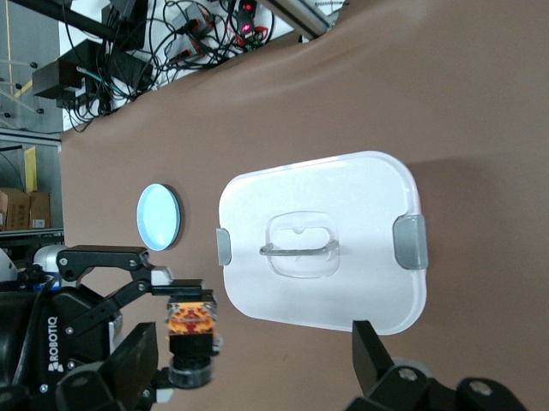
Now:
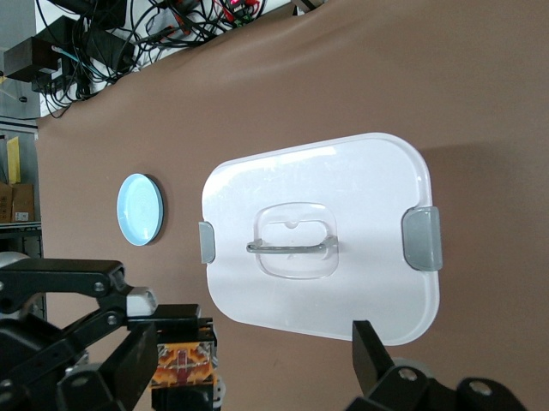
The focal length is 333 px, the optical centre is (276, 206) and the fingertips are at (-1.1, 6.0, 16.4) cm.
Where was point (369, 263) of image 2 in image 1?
[365, 263]
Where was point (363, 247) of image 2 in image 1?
[360, 249]
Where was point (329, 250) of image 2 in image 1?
[332, 252]
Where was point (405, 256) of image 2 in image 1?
[396, 257]
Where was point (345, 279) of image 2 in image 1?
[345, 278]
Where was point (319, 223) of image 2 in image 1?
[323, 229]
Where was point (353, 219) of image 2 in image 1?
[352, 226]
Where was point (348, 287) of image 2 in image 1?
[347, 284]
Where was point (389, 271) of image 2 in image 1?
[382, 271]
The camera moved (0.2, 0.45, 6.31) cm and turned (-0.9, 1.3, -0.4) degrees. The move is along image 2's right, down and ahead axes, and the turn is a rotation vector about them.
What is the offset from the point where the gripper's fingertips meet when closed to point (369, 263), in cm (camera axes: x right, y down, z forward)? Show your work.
Same point in image 1: (365, 263)
Lens distortion: small, but there's too little parallax to triangulate reliably
Estimated depth ≈ 36.8 cm
Right of the camera = (x − centre x) × depth / focal length = (369 − 276) × 36.8 / 333 = 10.3 cm
Down from the camera = (y − centre y) × depth / focal length = (263 − 206) × 36.8 / 333 = 6.3 cm
From the fingertips = (right, down, depth) − fingertips = (10.3, 6.3, 36.8) − (-1.1, 6.0, 16.4) = (11.4, 0.3, 20.4) cm
Between the fingers? no
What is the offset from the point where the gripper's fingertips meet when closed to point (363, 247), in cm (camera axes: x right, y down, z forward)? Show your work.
Same point in image 1: (360, 249)
Lens distortion: small
With the camera's turn undone = (360, 249) rotated by (0.9, -1.3, 0.4) degrees = (352, 244)
Parallax in x = 352 − 363 = -11 px
Pixels from centre = 352 − 276 = 76 px
Depth = (focal length × move right − pixels from centre × move ahead) / parallax = (333 × 0.2 − 76 × 6.31) / (-11) = (66.6 − 479.56) / (-11) = -412.96 / (-11) = 37.5 cm
Right of the camera = (x − centre x) × depth / focal length = (363 − 276) × 37.5 / 333 = 9.8 cm
Down from the camera = (y − centre y) × depth / focal length = (247 − 206) × 37.5 / 333 = 4.6 cm
From the fingertips = (right, down, depth) − fingertips = (9.8, 4.6, 37.5) − (-1.1, 6.0, 16.4) = (10.9, -1.4, 21.1) cm
Between the fingers? no
